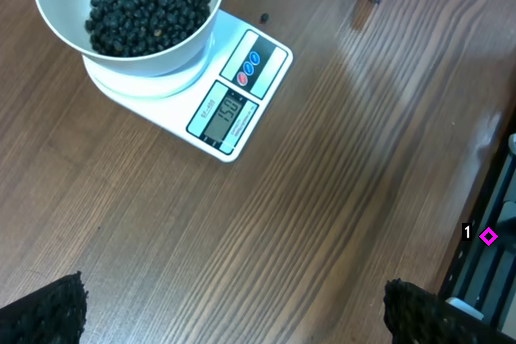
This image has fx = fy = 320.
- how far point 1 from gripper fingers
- 36.4 cm
